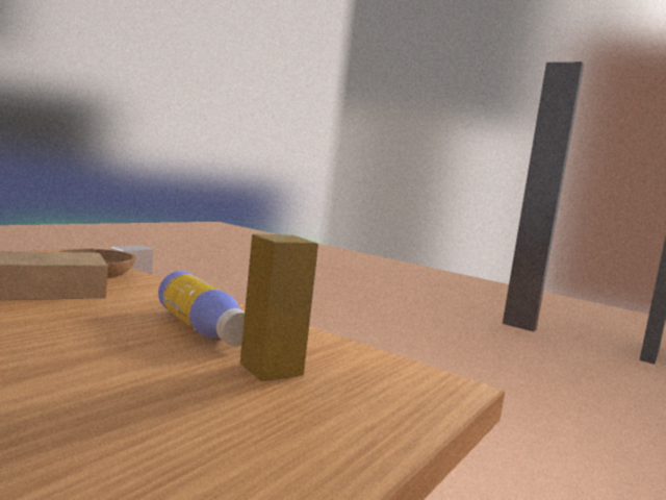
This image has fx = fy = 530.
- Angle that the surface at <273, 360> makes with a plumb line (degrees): 0 deg
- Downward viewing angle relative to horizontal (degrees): 8 deg
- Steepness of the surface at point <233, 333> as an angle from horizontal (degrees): 90 deg
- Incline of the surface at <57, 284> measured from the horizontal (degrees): 90 deg
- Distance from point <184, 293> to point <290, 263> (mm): 152 mm
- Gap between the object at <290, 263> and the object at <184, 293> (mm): 22 mm
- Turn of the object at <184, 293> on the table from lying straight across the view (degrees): 52 deg
